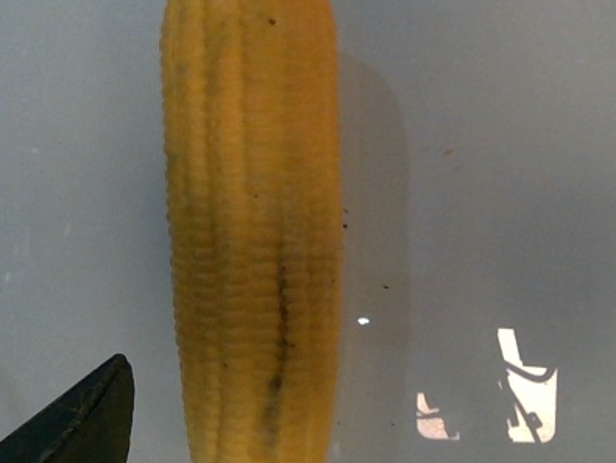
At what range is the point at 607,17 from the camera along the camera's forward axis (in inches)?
7.45

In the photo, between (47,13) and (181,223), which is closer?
(181,223)

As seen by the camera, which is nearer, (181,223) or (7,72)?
(181,223)

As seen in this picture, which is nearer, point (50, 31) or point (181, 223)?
point (181, 223)

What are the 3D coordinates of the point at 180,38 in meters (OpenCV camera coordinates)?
(-0.032, -0.049, 0.160)

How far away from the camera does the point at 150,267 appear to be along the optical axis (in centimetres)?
21.6

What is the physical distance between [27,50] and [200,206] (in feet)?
0.361

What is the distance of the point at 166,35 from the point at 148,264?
0.083m

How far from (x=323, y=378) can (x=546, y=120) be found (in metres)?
0.107

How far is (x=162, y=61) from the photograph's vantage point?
166 mm

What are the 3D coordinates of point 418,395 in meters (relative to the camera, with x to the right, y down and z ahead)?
(0.037, 0.054, 0.203)

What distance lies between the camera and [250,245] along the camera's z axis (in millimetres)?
156

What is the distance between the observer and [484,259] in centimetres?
19.8

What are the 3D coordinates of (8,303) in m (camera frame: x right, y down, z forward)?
(-0.107, 0.026, 0.226)

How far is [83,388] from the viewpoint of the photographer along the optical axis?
0.090 m

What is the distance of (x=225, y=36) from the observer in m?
0.156

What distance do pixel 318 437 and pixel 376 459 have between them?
1.88 inches

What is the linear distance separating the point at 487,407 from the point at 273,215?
10.1 centimetres

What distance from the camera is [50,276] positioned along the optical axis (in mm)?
223

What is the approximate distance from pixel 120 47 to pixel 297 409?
135mm

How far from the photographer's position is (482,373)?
0.200m
